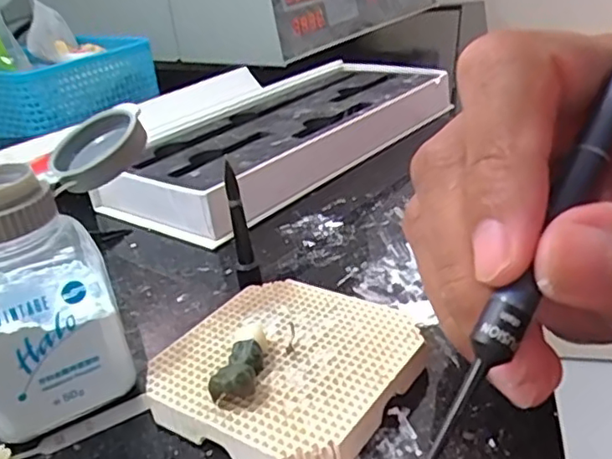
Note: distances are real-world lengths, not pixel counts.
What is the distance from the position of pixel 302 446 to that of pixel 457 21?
848 mm

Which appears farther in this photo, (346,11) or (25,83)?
(346,11)

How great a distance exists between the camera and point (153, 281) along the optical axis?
9.72 inches

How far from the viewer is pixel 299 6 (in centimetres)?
57.4

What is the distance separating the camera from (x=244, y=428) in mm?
154

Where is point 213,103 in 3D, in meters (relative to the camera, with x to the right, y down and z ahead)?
(-0.070, -0.096, 0.478)

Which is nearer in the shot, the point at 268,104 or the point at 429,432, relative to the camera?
the point at 429,432

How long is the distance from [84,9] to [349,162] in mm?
507

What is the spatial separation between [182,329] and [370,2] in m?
0.536

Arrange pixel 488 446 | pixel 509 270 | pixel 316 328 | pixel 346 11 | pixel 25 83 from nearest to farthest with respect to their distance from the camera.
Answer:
pixel 509 270, pixel 488 446, pixel 316 328, pixel 25 83, pixel 346 11

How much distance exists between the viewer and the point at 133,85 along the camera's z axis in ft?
1.763

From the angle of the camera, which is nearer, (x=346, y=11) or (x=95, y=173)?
(x=95, y=173)

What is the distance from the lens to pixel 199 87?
477 mm

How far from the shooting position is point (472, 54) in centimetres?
12.8

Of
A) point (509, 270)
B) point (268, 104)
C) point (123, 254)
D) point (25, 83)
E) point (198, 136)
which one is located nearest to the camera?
point (509, 270)

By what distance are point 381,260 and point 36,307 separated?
12.8 centimetres

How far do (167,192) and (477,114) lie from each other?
0.556 feet

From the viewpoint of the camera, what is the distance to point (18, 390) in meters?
0.165

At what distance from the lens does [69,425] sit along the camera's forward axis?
0.581 feet

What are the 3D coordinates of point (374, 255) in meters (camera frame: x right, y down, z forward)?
(0.027, 0.010, 0.247)

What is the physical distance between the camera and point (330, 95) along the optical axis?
0.386m

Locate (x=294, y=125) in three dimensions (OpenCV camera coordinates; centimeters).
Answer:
(-0.6, -5.6, 33.6)

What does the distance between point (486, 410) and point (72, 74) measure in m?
0.425
